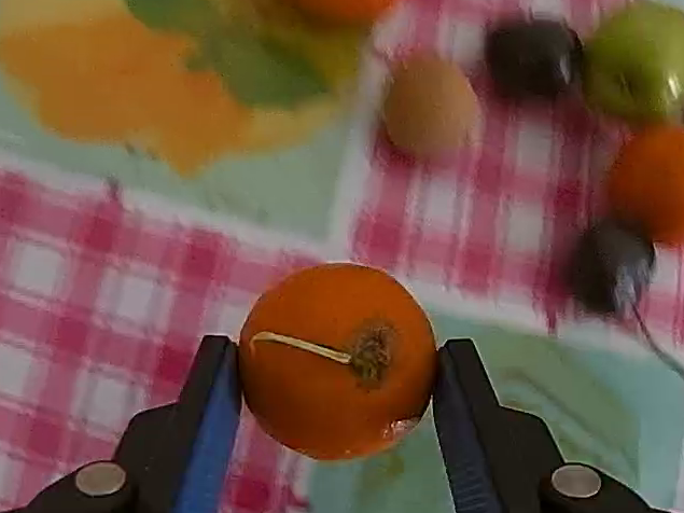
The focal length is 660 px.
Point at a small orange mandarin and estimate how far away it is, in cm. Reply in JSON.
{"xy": [338, 347], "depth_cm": 10.4}
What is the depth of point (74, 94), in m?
0.170
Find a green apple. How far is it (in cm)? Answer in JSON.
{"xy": [643, 51], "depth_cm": 17.1}
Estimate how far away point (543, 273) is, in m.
0.181
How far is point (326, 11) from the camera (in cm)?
17.4
